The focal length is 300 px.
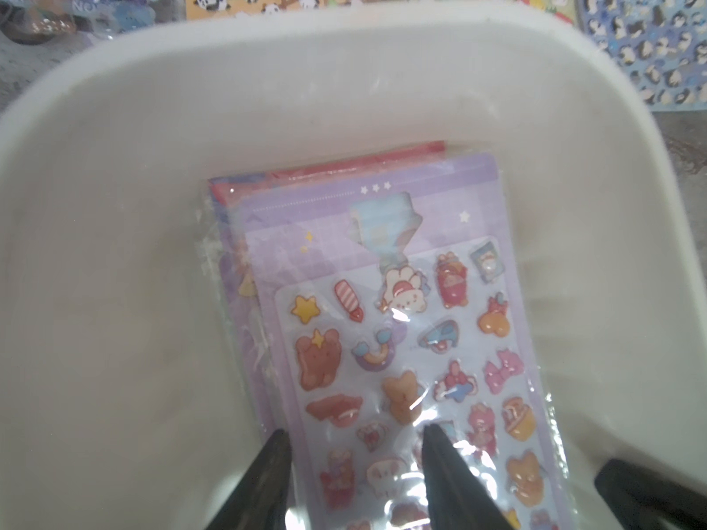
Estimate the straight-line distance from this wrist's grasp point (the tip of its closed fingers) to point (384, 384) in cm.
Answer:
1.8

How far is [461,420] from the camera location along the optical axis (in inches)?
3.88

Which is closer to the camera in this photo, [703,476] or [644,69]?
[703,476]

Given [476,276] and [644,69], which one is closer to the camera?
[476,276]

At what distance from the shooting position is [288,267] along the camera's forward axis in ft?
0.305

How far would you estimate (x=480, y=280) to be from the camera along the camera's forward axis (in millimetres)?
102

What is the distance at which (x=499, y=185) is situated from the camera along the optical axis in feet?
0.341

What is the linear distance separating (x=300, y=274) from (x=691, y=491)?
4.90 inches

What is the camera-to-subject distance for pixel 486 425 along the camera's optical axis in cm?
10.0

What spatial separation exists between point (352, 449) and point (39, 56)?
175 mm

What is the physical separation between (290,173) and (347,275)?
0.116ft

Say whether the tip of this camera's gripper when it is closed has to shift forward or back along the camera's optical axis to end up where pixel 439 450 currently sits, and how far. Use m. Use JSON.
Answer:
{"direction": "back", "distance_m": 0.017}

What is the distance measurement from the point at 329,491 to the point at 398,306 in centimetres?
5.9

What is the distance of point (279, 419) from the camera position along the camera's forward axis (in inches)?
3.65

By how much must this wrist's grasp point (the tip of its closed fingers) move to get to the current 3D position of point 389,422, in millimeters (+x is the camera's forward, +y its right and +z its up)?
(2, 10, 4)

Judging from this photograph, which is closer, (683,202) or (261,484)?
(261,484)

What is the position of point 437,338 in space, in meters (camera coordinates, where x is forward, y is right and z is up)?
(0.099, 0.028, -0.023)

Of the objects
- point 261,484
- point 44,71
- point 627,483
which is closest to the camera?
point 261,484

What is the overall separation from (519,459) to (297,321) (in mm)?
89

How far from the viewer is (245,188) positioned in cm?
9.1

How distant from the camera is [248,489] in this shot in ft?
0.219

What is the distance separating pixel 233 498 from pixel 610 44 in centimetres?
24.9

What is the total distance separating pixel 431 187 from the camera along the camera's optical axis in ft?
0.330

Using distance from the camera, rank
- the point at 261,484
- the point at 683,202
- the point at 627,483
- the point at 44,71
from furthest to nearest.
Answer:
the point at 683,202 > the point at 44,71 > the point at 627,483 > the point at 261,484

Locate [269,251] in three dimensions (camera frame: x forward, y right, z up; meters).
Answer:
(0.092, -0.026, 0.004)

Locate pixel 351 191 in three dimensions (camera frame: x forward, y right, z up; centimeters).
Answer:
(9.7, -0.1, 2.2)

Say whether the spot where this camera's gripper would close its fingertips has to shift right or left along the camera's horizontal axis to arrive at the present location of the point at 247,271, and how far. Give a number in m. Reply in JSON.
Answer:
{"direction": "left", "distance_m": 0.034}
